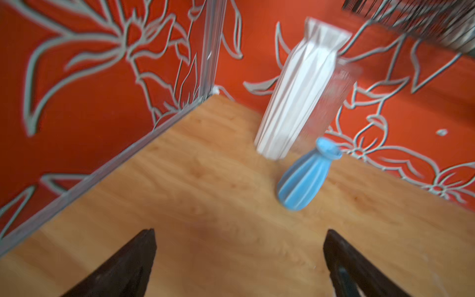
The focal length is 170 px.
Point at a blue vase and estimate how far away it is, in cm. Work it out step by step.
Pixel: (302, 180)
Endpoints: (283, 205), (333, 141)
Apparent size = √((333 − 283)² + (205 − 141)²) = 81 px
True size ≈ 12.4 cm
Depth = focal length × true size / apparent size = 170 × 12.4 / 81 = 26.0 cm
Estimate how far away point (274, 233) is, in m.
0.254
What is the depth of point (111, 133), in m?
0.279
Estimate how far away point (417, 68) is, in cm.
36.1
